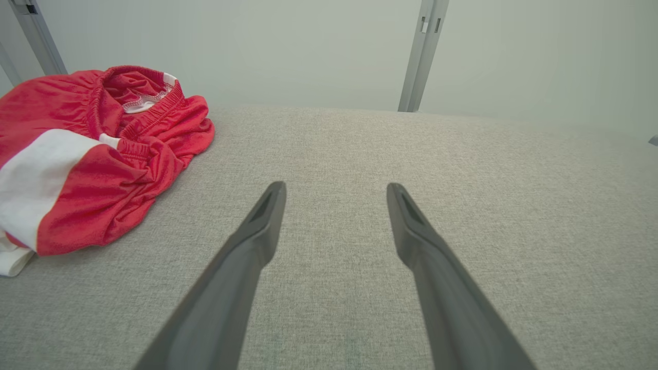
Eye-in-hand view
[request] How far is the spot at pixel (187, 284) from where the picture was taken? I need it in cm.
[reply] Roughly 18.0 cm.
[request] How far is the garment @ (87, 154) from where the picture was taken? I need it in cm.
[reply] Roughly 18.2 cm.
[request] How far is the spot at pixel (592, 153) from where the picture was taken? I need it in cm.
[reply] Roughly 37.1 cm.
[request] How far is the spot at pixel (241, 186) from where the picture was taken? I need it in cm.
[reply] Roughly 25.8 cm.
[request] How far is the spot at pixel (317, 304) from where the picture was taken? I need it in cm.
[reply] Roughly 17.5 cm.
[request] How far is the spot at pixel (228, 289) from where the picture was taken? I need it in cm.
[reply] Roughly 6.3 cm.
